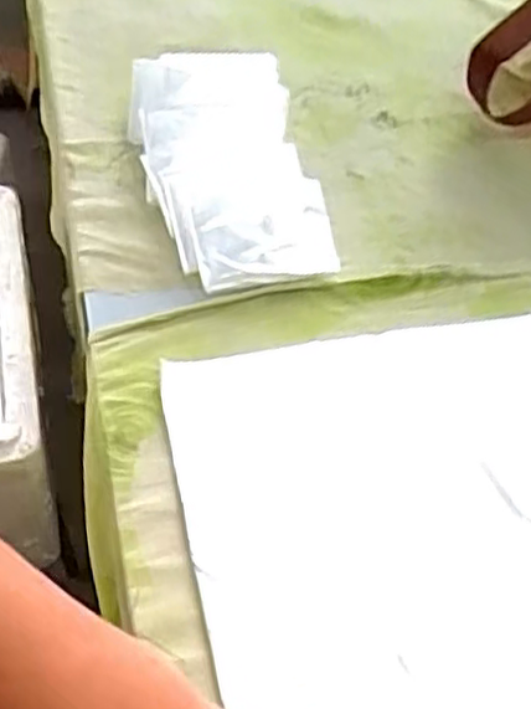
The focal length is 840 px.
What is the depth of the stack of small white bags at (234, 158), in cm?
58.0
